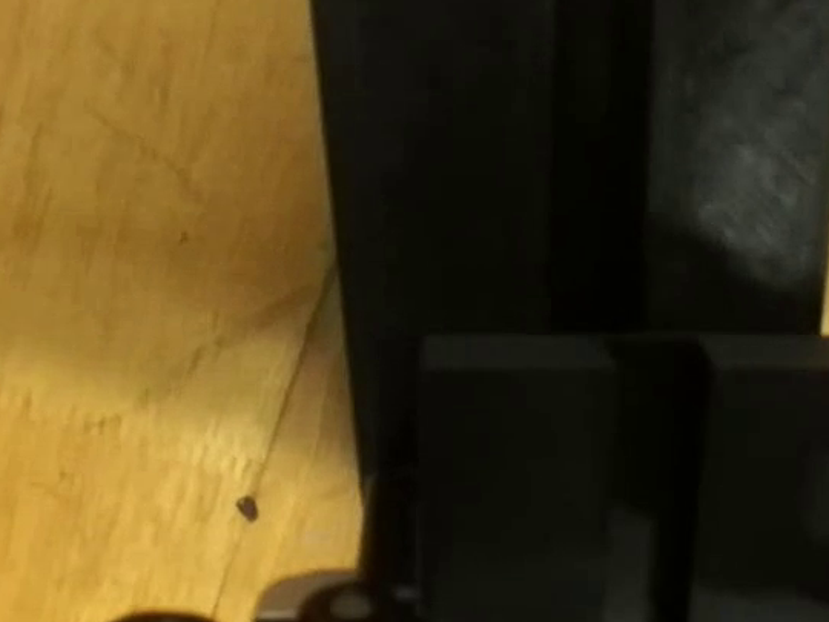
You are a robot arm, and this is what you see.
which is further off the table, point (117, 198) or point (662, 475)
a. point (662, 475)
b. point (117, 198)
a.
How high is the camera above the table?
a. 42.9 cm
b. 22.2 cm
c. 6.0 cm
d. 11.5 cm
b.
